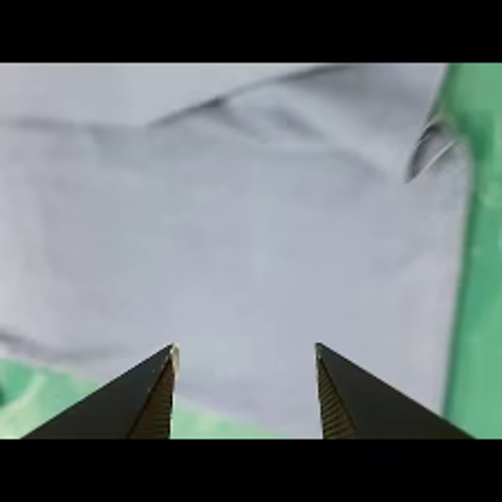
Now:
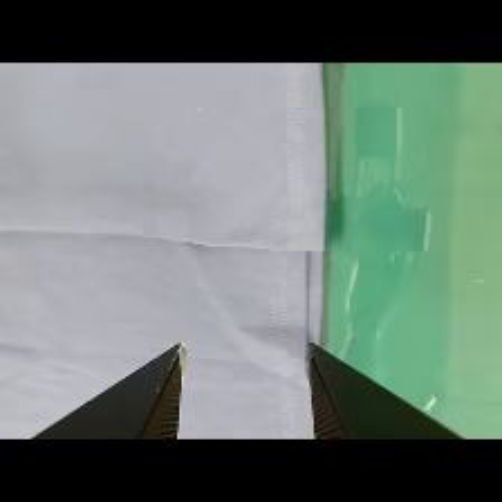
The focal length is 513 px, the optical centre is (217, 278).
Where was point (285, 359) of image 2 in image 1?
hidden
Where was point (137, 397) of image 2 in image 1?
on the gripper
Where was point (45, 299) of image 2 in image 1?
[163, 316]
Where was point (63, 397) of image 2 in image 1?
hidden
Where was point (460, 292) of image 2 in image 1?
out of view
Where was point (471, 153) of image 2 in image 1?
out of view
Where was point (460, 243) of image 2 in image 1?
out of view
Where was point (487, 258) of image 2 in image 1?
out of view
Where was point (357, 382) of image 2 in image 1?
on the gripper
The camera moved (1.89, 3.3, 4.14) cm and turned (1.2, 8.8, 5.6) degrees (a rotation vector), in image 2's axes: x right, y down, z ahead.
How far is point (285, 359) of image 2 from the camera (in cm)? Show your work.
Same point in image 1: hidden, so can't triangulate
Depth by eye ≈ 34.6 cm
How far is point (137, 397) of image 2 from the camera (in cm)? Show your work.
Same point in image 1: it moves with the camera, so can't triangulate
Depth by eye ≈ 12.5 cm
